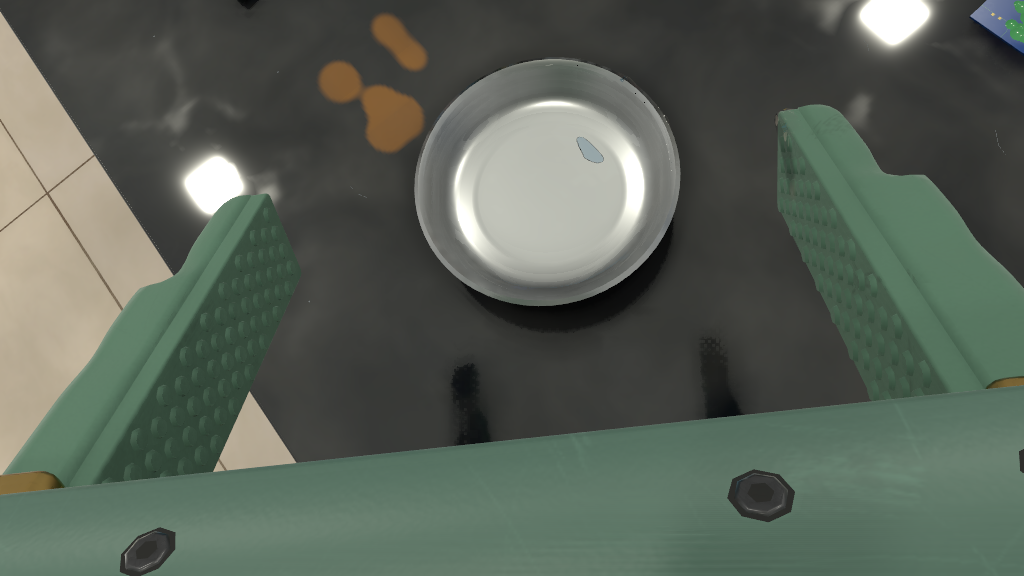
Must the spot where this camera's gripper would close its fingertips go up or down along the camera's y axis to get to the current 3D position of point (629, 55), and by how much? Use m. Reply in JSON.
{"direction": "up", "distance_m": 0.060}

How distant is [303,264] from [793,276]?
6.17 inches

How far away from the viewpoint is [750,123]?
247 mm

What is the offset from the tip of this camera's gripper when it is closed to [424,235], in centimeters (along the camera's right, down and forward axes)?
(-2.8, 0.2, 8.1)

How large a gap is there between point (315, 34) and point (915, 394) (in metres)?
0.250

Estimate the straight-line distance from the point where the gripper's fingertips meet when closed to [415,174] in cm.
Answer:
9.4

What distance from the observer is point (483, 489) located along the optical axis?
0.210ft

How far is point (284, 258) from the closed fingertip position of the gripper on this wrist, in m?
0.049

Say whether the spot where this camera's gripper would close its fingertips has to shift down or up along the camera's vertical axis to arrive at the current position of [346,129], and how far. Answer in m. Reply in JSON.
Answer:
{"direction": "up", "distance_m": 0.038}

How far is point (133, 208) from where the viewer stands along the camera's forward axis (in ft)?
0.903

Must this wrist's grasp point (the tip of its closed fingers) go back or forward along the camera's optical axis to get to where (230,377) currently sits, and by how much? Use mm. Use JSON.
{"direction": "back", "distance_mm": 23}

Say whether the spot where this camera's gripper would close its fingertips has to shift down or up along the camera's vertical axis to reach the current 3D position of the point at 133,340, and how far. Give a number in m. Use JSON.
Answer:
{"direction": "down", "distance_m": 0.026}

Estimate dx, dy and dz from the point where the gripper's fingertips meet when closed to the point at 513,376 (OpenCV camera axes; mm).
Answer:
(-1, 45, 86)

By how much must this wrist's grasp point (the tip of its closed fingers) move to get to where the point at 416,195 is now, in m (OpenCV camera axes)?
(-0.031, -0.011, 0.085)

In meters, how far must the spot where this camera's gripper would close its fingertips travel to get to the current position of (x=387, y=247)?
0.113

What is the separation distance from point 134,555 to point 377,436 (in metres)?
0.177

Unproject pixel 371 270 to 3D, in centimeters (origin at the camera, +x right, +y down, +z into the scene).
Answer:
(-4.6, -0.6, 25.5)

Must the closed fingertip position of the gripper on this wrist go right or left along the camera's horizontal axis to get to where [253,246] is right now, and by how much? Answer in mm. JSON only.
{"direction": "left", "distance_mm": 50}

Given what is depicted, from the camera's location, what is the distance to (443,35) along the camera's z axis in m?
0.273

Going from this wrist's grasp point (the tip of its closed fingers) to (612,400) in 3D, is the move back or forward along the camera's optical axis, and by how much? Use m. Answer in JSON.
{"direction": "forward", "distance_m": 0.080}
